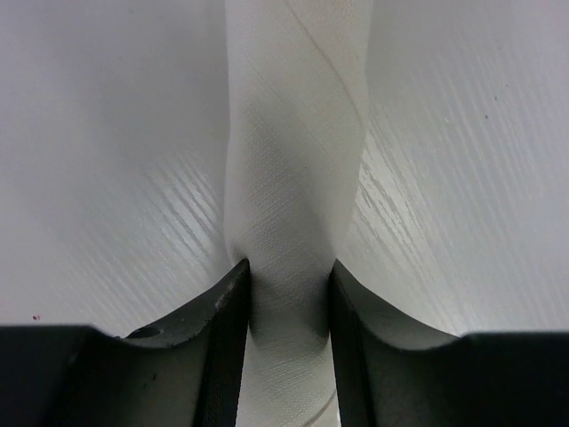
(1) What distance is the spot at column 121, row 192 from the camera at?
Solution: Approx. 138 mm
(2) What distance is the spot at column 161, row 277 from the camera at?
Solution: Approx. 150 mm
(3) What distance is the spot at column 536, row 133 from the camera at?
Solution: Approx. 143 mm
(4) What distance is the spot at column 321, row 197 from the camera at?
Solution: Approx. 133 mm
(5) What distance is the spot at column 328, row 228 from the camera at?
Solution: Approx. 137 mm
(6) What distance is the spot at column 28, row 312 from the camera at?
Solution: Approx. 151 mm
